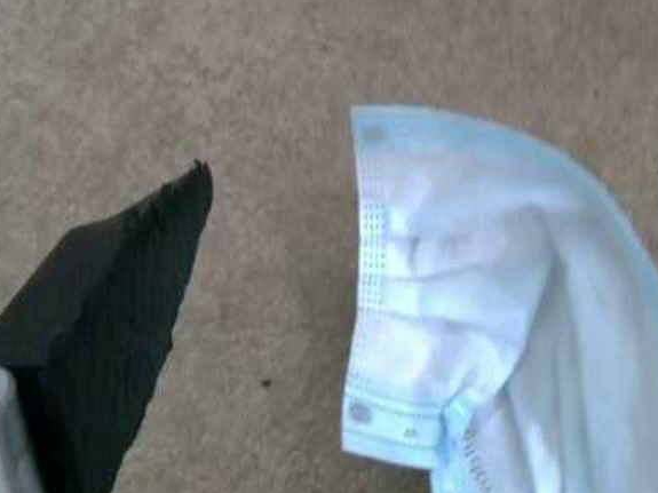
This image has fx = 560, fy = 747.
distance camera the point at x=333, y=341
211 mm.

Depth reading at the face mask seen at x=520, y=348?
197 mm.

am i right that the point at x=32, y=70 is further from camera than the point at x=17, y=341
Yes.

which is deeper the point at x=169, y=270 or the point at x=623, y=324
The point at x=623, y=324.

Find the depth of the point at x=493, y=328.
197 mm.

